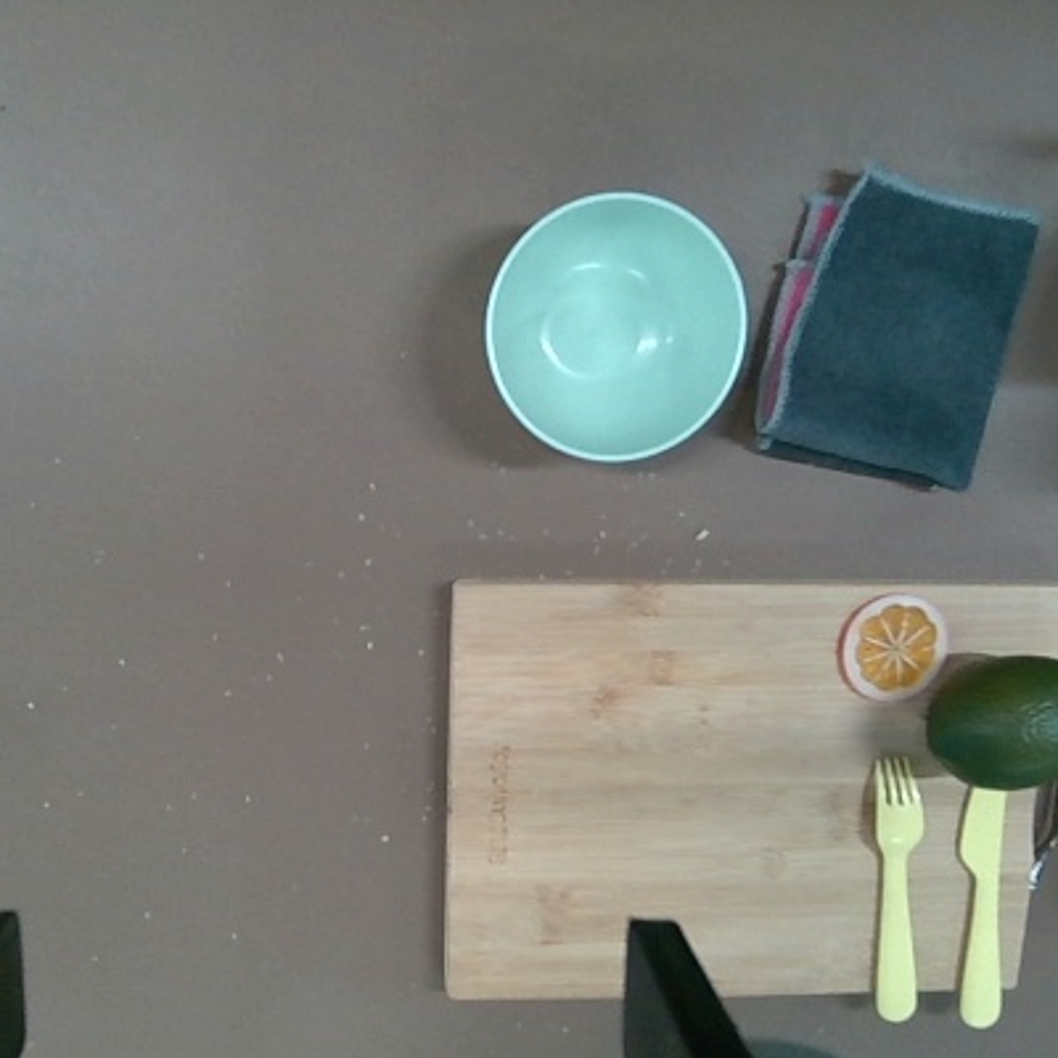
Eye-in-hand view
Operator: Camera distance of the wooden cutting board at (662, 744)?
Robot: Looks like 54.1 centimeters.
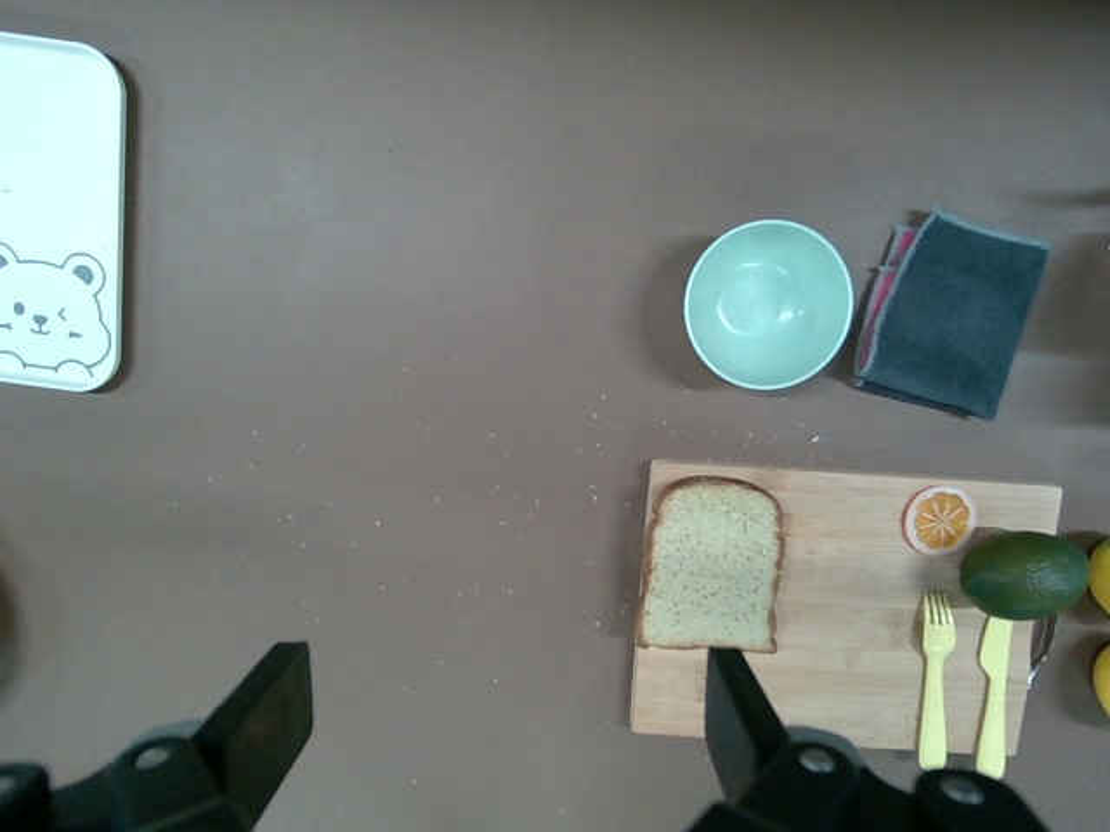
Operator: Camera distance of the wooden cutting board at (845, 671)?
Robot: Looks like 55.5 centimeters.
